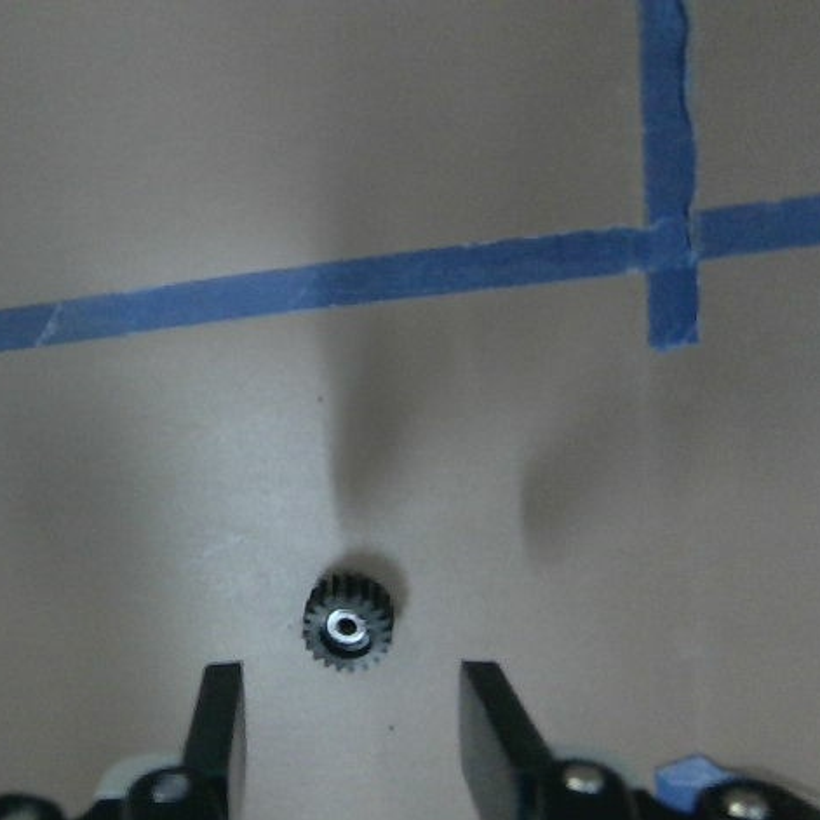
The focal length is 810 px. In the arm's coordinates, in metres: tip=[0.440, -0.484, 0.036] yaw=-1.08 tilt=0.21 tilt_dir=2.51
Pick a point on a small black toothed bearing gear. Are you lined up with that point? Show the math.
Small black toothed bearing gear: at (347, 617)
Where the gripper would land: (368, 626)
Offset right in the image ~ -0.005 m
Offset up in the image ~ 0.001 m
Image right, in the arm's axes = (cos(yaw), sin(yaw)) = (cos(-1.08), sin(-1.08)) = (0.471, -0.882)
Image up, in the arm's axes = (-sin(yaw), cos(yaw)) = (0.882, 0.471)
Move = offset right * image right + offset up * image up = -0.005 * (0.471, -0.882) + 0.001 * (0.882, 0.471) = (-0.001, 0.005) m
New position = tip + move = (0.440, -0.484) + (-0.001, 0.005) = (0.439, -0.479) m
Distance to move = sqrt((-0.001)**2 + 0.005**2) = 0.005 m
Lined up (within 0.02 m)? 0.005 < 0.02, so yes
